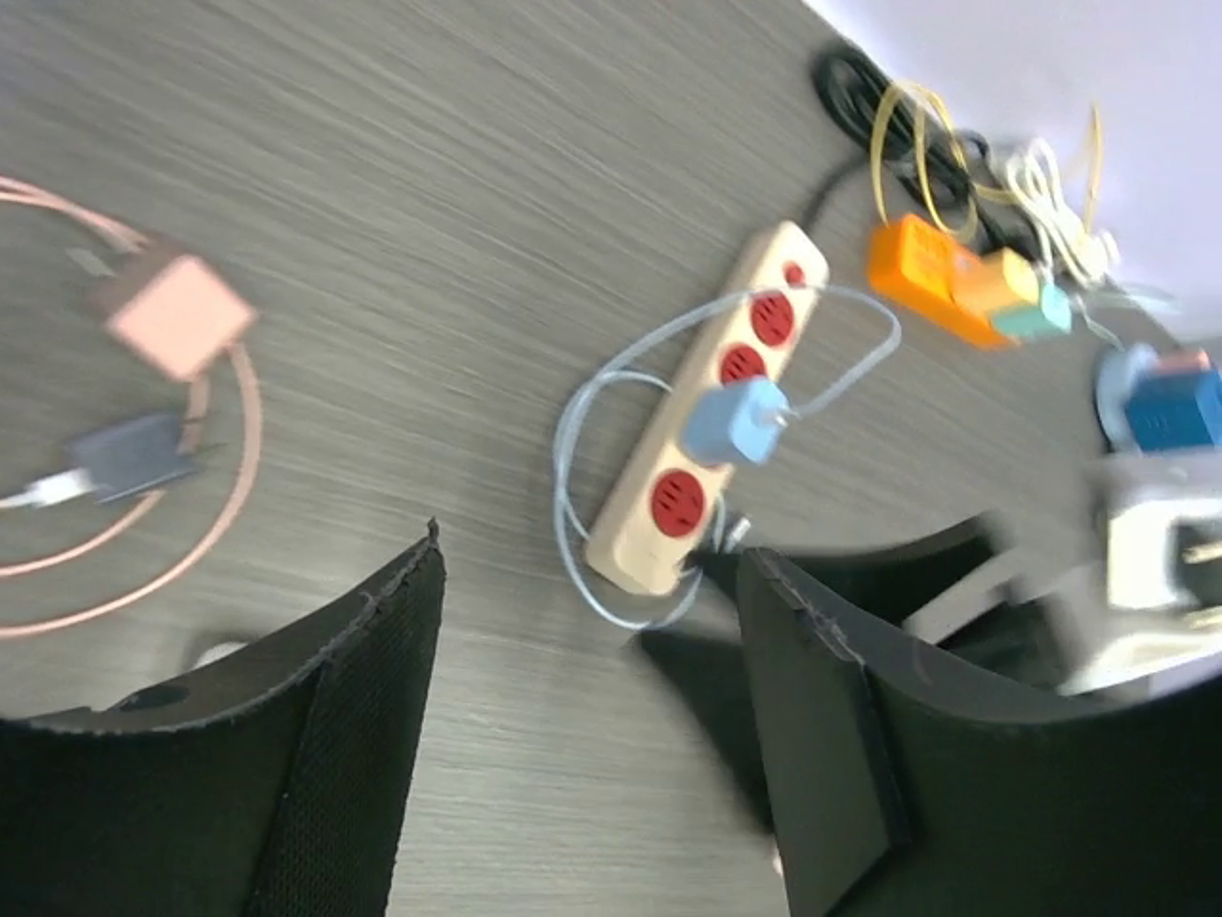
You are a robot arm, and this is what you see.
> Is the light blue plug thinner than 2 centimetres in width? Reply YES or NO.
NO
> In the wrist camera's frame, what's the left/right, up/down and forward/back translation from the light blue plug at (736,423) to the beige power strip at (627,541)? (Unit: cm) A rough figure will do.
Left by 5 centimetres, down by 6 centimetres and forward by 2 centimetres
